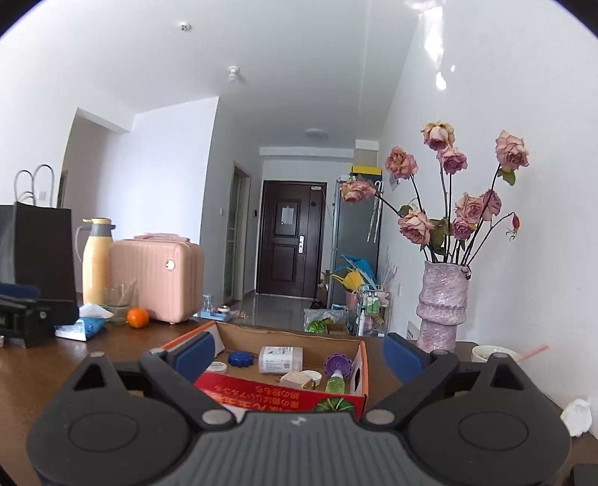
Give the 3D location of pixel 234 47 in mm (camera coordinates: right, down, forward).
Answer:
(-571, -1941, 1790)

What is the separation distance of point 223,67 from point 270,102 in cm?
86.0

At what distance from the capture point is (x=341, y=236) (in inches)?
125.63

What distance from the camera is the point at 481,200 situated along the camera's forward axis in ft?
1.587

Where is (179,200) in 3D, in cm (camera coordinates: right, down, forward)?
(-136.9, -79.5, 287.3)

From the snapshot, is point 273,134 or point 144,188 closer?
point 144,188

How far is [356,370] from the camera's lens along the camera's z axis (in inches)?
18.49

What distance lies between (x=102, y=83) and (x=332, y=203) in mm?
4101

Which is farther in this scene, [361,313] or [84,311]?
[361,313]

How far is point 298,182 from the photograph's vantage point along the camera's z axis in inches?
192.52

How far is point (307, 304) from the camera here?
179.62 inches

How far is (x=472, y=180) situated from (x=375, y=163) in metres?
3.038

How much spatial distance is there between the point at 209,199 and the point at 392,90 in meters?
2.313

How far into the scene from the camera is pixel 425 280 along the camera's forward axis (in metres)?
0.647

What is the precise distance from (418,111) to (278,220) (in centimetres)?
367.9

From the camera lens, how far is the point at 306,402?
13.04 inches

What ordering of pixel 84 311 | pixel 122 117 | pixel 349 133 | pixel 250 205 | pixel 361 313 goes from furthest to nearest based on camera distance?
pixel 250 205 > pixel 349 133 > pixel 122 117 > pixel 361 313 > pixel 84 311

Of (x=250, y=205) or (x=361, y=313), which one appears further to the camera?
(x=250, y=205)

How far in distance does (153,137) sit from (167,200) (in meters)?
0.917

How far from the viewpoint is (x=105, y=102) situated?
2.295 m

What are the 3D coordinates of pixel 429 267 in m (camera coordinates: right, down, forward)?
(0.316, -0.006, 0.632)

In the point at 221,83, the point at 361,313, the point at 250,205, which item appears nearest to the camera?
the point at 361,313

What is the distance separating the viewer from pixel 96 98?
2.127 meters
